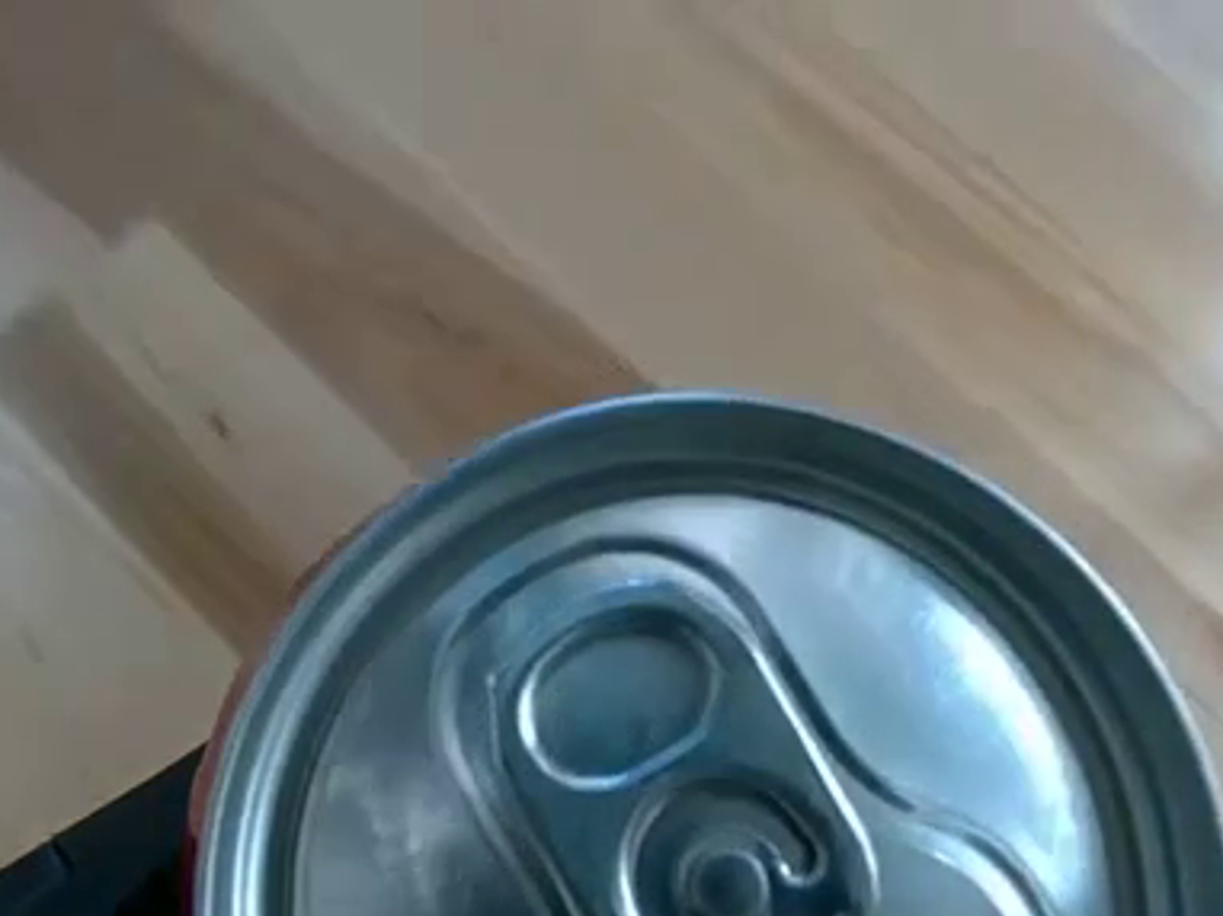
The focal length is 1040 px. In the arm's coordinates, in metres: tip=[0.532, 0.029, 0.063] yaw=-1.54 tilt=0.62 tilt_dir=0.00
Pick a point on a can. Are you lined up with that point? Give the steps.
Can: pixel (721, 856)
Going straight down, the gripper lands at: (646, 750)
Gap right in the image ≈ -0.001 m
Gap up in the image ≈ -0.011 m
Image right, in the arm's axes = (cos(yaw), sin(yaw)) = (cos(-1.54), sin(-1.54)) = (0.031, -1.000)
Image up, in the arm's axes = (-sin(yaw), cos(yaw)) = (1.000, 0.031)
Move = gap right × image right + gap up × image up = -0.001 × (0.031, -1.000) + (-0.011) × (1.000, 0.031) = (-0.011, 0.001) m
Goal = tip + move = (0.532, 0.029) + (-0.011, 0.001) = (0.521, 0.030) m
Distance to move = √((-0.011)² + 0.001²) = 0.011 m
Lined up (within 0.02 m)? 0.011 < 0.02, so yes
